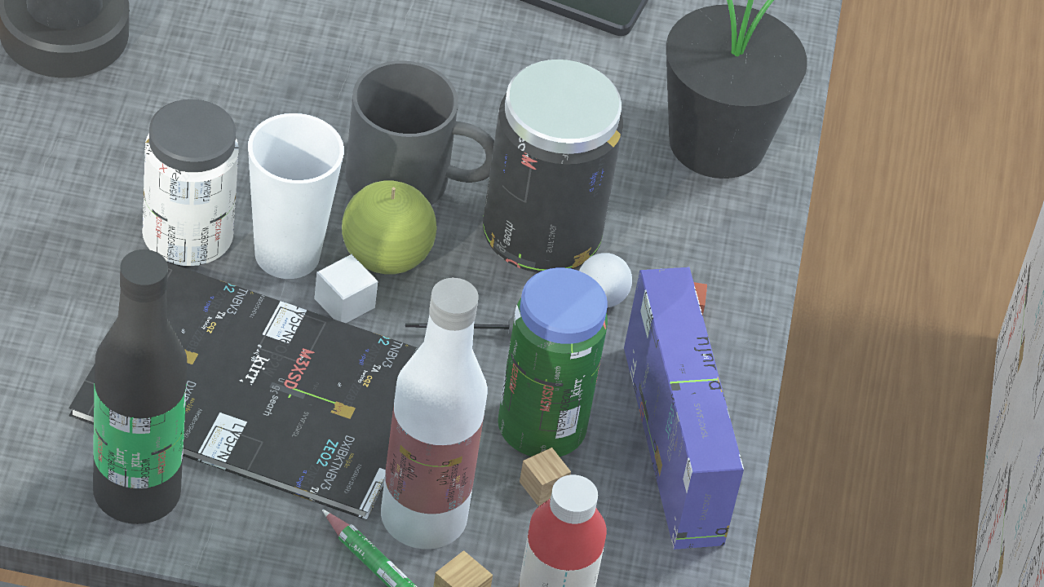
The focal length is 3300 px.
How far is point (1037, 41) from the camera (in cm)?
364.7
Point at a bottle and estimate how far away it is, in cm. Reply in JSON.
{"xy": [436, 425], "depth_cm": 215.0}
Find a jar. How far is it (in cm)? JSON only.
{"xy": [190, 182], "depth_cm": 232.0}
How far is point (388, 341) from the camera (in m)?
2.356
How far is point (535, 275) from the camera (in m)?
2.236
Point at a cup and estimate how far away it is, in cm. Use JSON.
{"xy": [292, 191], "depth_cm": 231.2}
